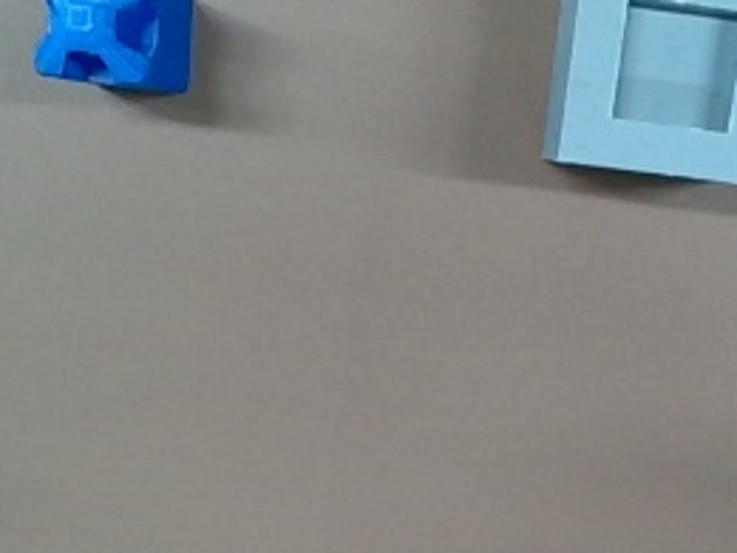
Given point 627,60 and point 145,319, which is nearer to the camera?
point 627,60

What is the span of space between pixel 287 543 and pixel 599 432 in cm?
16.9

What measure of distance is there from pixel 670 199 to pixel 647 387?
0.095m

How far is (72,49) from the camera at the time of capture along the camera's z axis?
45.1cm

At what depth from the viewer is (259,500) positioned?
558 mm

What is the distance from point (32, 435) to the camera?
56.1cm

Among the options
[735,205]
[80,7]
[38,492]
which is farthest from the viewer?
[38,492]

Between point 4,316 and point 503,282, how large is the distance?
0.245 meters

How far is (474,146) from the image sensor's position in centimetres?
53.1

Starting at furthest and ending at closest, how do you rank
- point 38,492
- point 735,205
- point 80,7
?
point 38,492
point 735,205
point 80,7

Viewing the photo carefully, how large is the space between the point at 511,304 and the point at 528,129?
0.086 metres

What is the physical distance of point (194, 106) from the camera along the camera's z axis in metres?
0.536

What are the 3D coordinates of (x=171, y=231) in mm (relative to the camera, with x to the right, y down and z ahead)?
(-94, -21, 544)

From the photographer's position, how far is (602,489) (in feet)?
1.800

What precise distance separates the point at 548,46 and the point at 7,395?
316mm

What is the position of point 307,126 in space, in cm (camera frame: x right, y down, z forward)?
(-2.8, -7.1, 53.5)

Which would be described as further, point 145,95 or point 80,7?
point 145,95

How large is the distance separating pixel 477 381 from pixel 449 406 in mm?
19

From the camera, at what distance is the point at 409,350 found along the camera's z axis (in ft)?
1.789

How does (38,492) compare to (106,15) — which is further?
(38,492)

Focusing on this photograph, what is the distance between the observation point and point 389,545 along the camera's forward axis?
55.8 cm

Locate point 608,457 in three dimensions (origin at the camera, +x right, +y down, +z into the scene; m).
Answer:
(0.123, 0.093, 0.547)

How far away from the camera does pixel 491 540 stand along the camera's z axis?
55.5cm
